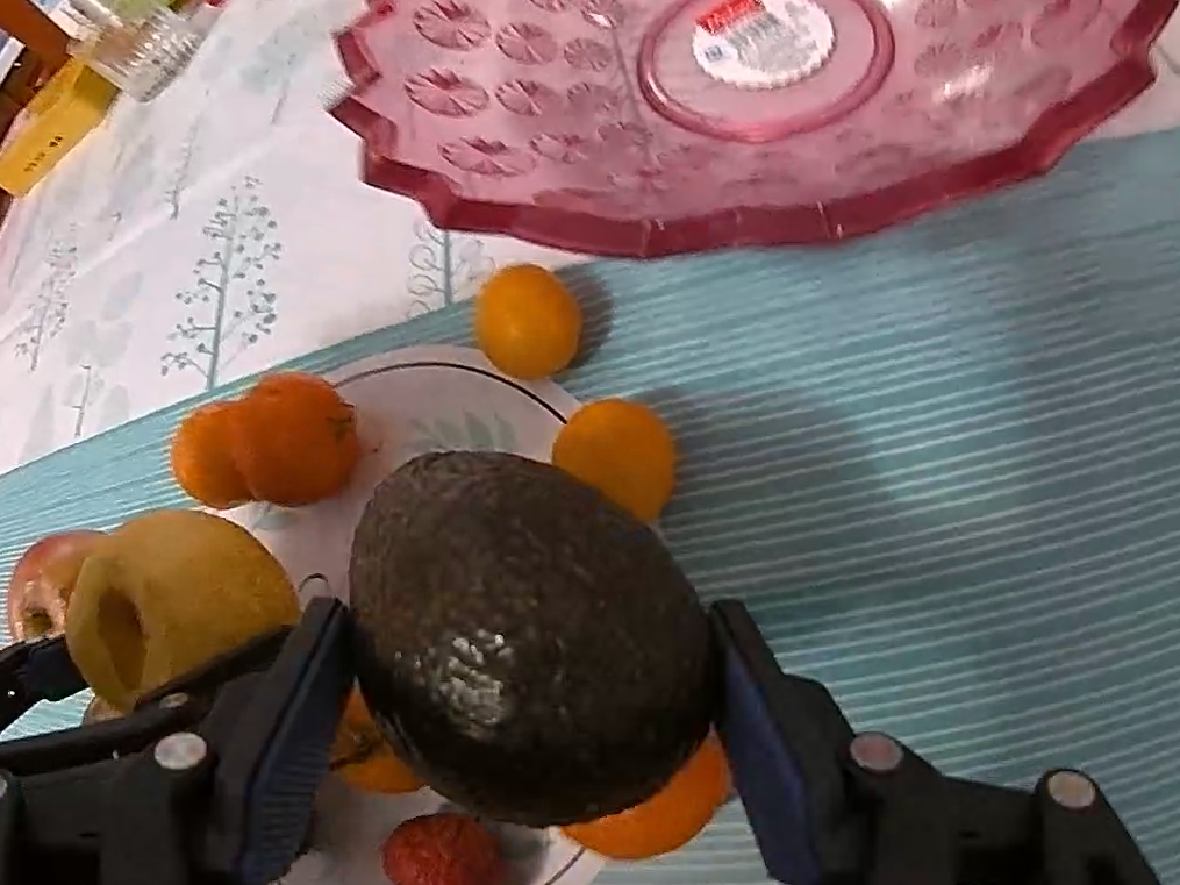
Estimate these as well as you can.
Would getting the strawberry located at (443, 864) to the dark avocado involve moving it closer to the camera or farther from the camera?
closer

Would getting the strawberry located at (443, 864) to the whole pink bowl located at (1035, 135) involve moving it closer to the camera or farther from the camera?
closer

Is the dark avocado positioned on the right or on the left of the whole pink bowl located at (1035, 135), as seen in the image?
left

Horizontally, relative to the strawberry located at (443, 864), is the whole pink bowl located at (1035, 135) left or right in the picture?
right

